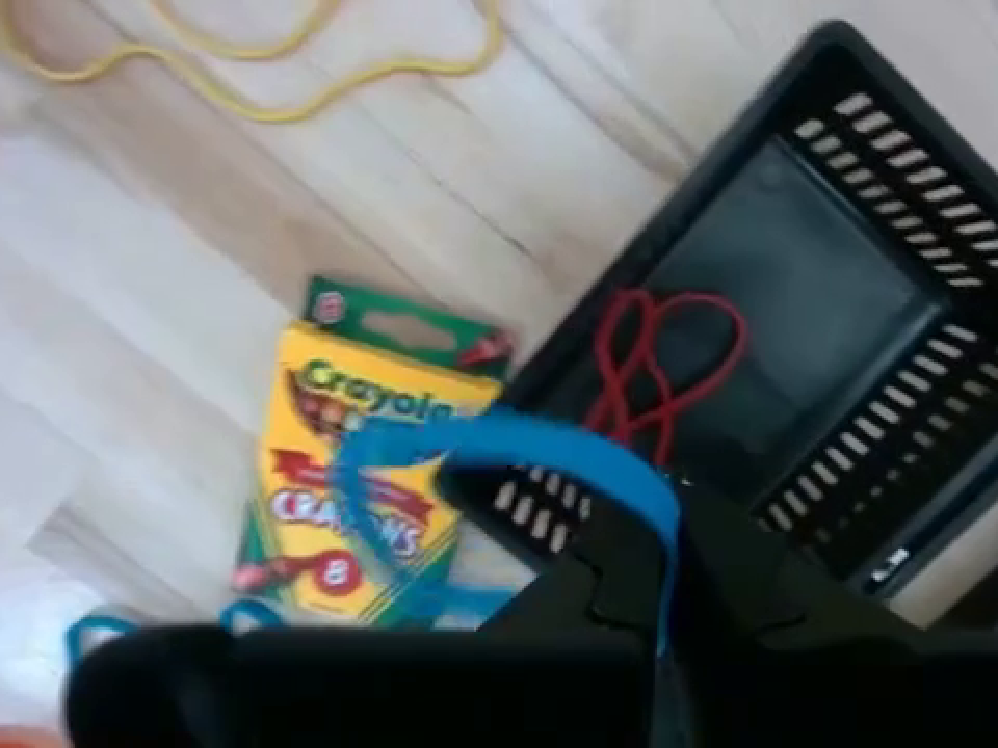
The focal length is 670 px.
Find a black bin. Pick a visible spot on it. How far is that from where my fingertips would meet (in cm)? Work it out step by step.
Where the fingertips would meet: pixel (655, 493), depth ~ 10.9 cm
Black bin: pixel (915, 298), depth ~ 22.5 cm
Ahead = object depth - fingertip depth = 22.5 - 10.9 = 11.6 cm
Right of the fingertips ~ 9.9 cm
Down from the fingertips ~ -4.6 cm
Straight-line distance = sqrt(ahead**2 + right**2 + down**2) = sqrt(11.6**2 + 9.9**2 + (-4.6)**2) = 15.9 cm
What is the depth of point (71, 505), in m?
0.24
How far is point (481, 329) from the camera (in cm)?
22.6
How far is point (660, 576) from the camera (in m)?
0.07
